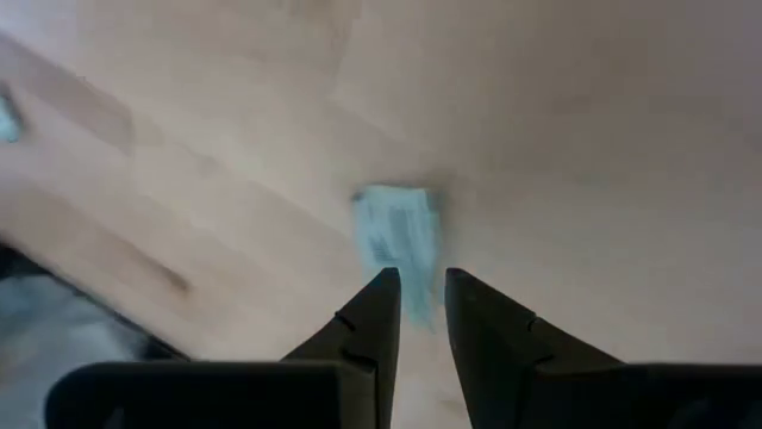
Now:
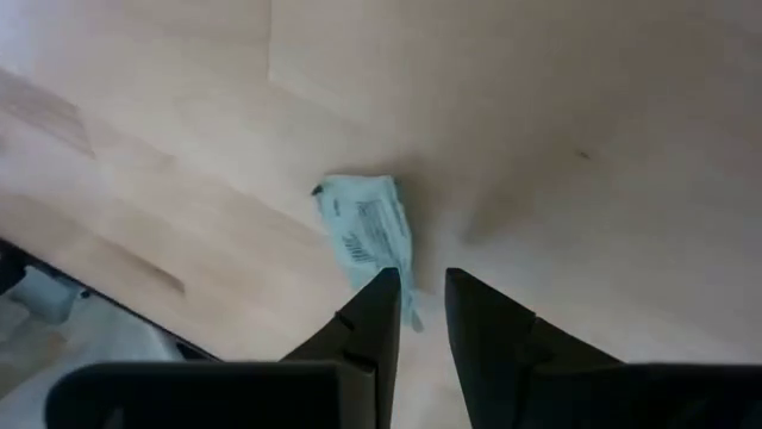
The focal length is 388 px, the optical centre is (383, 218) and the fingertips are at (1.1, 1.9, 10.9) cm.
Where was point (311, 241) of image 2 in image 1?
[337, 246]
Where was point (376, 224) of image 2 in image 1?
[406, 231]
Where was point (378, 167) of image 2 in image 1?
[415, 181]
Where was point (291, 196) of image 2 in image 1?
[327, 202]
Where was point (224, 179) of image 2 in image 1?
[261, 183]
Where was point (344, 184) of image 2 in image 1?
[382, 194]
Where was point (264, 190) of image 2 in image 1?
[301, 195]
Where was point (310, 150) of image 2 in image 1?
[352, 163]
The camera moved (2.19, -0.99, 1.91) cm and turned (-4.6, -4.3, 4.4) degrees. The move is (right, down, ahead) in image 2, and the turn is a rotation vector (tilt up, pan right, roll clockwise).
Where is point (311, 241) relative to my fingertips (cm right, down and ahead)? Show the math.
In image 1: (337, 246)
Lens distortion: small
Corrected for the turn = (337, 246) rotated by (4.6, 4.3, -4.4) degrees = (367, 217)
Parallax in x = 367 - 311 = 56 px
Pixels from centre = 367 - 383 = -16 px
Depth = (focal length * move right - pixels from centre * move ahead) / parallax = (388 * 2.19 - (-16) * 1.91) / 56 = (849.72 - (-30.56)) / 56 = 880.28 / 56 = 15.7 cm
Right of the camera = (x - centre x) * depth / focal length = (311 - 383) * 15.7 / 388 = -2.9 cm
Down from the camera = (y - centre y) * depth / focal length = (241 - 218) * 15.7 / 388 = 0.9 cm
From the fingertips = (right, down, depth) - fingertips = (-2.9, 0.9, 15.7) - (1.1, 1.9, 10.9) = (-4.0, -1.0, 4.8) cm
Between the fingers? no
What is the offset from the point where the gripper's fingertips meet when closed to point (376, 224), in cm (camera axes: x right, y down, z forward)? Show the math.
In image 1: (406, 231)
Lens distortion: small
Corrected for the turn = (406, 231) rotated by (4.6, 4.3, -4.4) degrees = (435, 197)
Parallax in x = 435 - 376 = 59 px
Pixels from centre = 435 - 383 = 52 px
Depth = (focal length * move right - pixels from centre * move ahead) / parallax = (388 * 2.19 - 52 * 1.91) / 59 = (849.72 - 99.32) / 59 = 750.4 / 59 = 12.7 cm
Right of the camera = (x - centre x) * depth / focal length = (376 - 383) * 12.7 / 388 = -0.2 cm
Down from the camera = (y - centre y) * depth / focal length = (224 - 218) * 12.7 / 388 = 0.2 cm
From the fingertips = (right, down, depth) - fingertips = (-0.2, 0.2, 12.7) - (1.1, 1.9, 10.9) = (-1.3, -1.7, 1.8) cm
Between the fingers? no
